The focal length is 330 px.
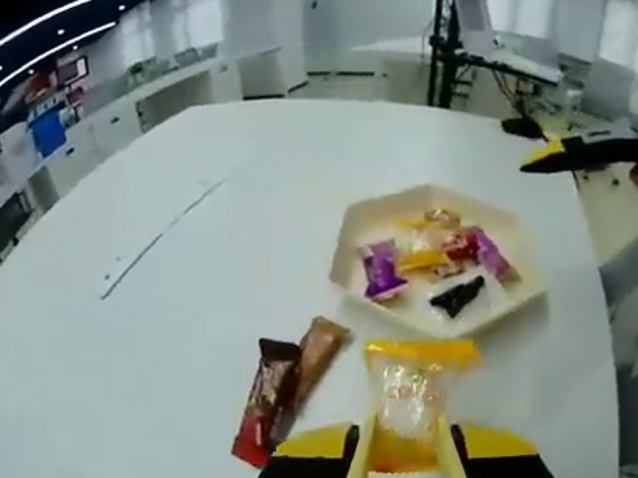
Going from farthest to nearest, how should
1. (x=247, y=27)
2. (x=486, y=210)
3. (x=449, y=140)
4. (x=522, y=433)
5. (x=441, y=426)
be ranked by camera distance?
(x=247, y=27), (x=449, y=140), (x=486, y=210), (x=522, y=433), (x=441, y=426)

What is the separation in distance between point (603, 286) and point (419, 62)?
6.515 feet

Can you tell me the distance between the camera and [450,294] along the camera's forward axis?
0.878 ft

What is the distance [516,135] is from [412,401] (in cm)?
67.6

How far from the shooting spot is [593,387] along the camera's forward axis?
181mm

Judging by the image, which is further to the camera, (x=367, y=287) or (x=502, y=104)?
(x=502, y=104)

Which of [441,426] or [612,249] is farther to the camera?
[612,249]

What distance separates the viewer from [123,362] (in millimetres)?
287

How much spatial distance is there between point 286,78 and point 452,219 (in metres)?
4.17

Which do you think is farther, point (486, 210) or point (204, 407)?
point (486, 210)

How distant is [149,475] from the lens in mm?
194

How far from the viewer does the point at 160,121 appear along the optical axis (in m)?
3.01

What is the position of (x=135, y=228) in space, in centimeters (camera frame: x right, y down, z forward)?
(-30.8, -2.7, 48.6)

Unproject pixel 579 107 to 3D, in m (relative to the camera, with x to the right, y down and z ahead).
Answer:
(1.969, -1.175, 1.872)

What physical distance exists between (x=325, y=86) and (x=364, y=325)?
4.48 metres

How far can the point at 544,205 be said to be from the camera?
38.5cm

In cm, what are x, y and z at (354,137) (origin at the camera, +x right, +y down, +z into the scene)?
(6.2, -19.8, 61.6)

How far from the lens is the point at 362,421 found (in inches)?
8.34

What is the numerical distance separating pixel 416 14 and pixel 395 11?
292 millimetres

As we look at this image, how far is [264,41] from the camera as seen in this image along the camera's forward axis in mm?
3561

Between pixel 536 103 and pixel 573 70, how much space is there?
2.575ft

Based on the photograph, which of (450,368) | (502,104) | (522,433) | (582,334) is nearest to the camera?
(450,368)

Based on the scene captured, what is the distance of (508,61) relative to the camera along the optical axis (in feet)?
2.16
